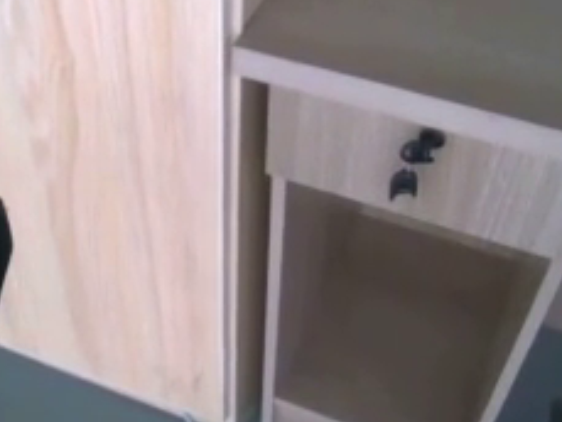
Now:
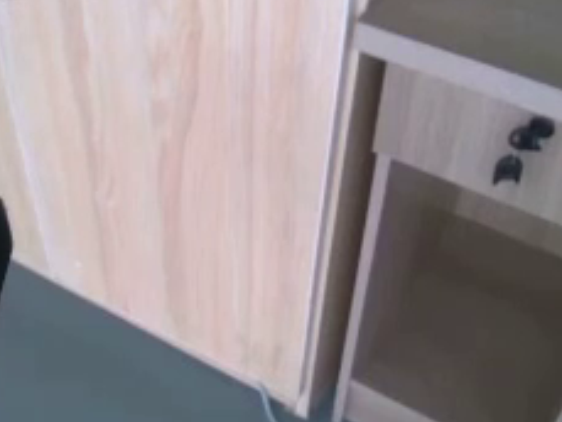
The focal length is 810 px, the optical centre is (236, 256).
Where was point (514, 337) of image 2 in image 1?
[432, 334]
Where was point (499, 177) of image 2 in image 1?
[396, 191]
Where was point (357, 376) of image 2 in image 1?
[280, 394]
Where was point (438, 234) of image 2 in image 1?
[347, 238]
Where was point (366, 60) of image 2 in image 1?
[248, 83]
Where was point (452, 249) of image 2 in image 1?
[363, 250]
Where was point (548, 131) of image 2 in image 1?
[438, 142]
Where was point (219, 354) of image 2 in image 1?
[138, 387]
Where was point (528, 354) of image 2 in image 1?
[448, 350]
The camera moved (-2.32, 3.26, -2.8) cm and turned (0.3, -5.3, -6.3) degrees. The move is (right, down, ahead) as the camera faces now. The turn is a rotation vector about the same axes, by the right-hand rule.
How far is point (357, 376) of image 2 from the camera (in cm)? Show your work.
In image 1: (280, 394)
Lens distortion: small
Without the rotation = (280, 394) rotated by (-0.3, 5.3, 6.3) degrees = (340, 408)
Shift in y = 408 - 376 = 32 px
Pixels from centre = 408 - 256 = 152 px
Depth = (focal length * move down - pixels from centre * move ahead) / shift = (810 * 3.26 - 152 * (-2.8)) / 32 = (2640.6 - (-425.6)) / 32 = 3066.2 / 32 = 95.8 cm
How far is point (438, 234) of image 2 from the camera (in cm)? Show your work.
In image 1: (347, 238)
Lens distortion: small
Without the rotation = (347, 238) rotated by (-0.3, 5.3, 6.3) degrees = (425, 259)
Shift in y = 259 - 234 = 25 px
Pixels from centre = 259 - 256 = 3 px
Depth = (focal length * move down - pixels from centre * move ahead) / shift = (810 * 3.26 - 3 * (-2.8)) / 25 = (2640.6 - (-8.4)) / 25 = 2649 / 25 = 106.0 cm
